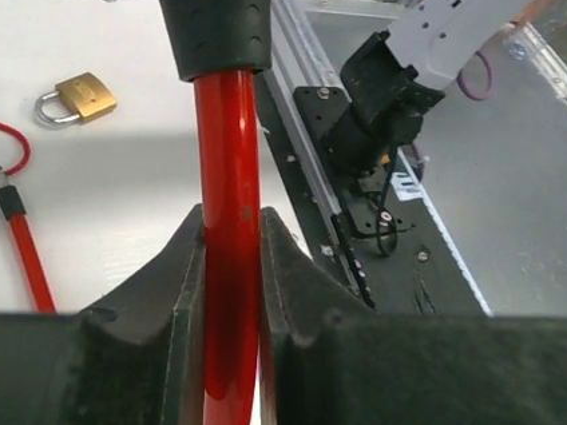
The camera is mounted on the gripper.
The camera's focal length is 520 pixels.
If the camera panned right, would the brass padlock's distance from the centre of the view grow?
yes
Would turning the camera right reduce the error in centring the brass padlock?
no
